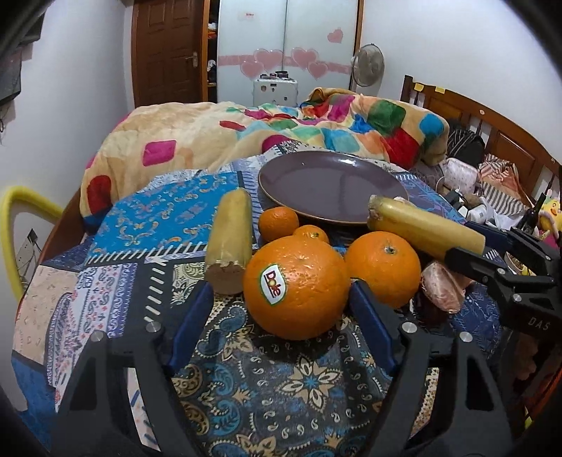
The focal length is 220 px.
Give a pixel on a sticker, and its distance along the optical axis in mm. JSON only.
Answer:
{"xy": [273, 284], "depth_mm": 106}

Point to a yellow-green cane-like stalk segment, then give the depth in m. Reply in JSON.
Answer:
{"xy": [230, 243], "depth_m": 0.152}

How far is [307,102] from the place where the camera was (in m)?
1.085

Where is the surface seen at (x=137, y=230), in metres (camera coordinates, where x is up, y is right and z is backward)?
(-0.005, -0.164, -0.205)

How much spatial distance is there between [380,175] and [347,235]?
144mm

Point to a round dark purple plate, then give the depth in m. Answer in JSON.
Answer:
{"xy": [330, 183], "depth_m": 0.288}

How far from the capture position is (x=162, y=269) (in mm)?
168

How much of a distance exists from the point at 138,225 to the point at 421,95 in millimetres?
1813

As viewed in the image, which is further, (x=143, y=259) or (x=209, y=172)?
(x=209, y=172)

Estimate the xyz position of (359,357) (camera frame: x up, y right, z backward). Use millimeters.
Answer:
(-84, 50, -115)

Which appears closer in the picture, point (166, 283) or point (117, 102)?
point (166, 283)

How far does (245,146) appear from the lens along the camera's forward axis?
45.8 cm

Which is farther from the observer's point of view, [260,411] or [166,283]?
[166,283]

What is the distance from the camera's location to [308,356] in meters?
0.118

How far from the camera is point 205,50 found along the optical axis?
51.76 inches

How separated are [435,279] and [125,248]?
28.1cm

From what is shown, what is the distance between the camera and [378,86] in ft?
5.113

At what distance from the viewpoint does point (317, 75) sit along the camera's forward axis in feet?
5.687

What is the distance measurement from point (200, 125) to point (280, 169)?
412mm

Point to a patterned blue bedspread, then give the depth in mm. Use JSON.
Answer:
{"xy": [281, 387], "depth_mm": 101}

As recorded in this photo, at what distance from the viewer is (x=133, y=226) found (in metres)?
0.211
